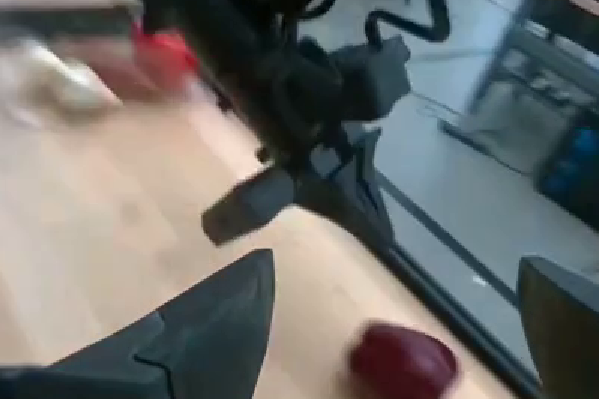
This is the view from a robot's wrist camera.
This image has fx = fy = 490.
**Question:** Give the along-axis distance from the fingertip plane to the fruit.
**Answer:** 19.0 centimeters

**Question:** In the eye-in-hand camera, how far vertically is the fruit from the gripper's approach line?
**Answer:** 19.3 centimeters down

